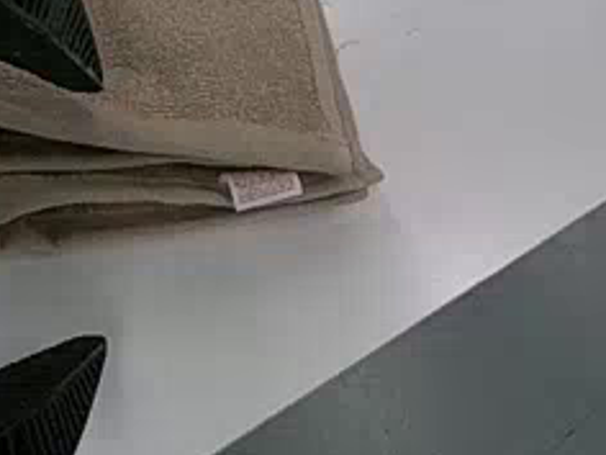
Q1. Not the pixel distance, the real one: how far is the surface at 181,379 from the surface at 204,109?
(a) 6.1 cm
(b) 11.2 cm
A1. b

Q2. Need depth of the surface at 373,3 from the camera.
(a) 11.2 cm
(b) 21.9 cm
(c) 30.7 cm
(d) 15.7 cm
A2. c

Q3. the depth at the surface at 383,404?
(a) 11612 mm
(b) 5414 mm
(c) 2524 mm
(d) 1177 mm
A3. d

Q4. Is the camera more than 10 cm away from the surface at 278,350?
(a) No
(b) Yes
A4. b

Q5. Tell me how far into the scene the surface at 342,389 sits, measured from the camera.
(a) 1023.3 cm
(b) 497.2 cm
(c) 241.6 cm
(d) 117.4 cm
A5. d

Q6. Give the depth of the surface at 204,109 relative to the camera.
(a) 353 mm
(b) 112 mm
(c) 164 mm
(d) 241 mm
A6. d

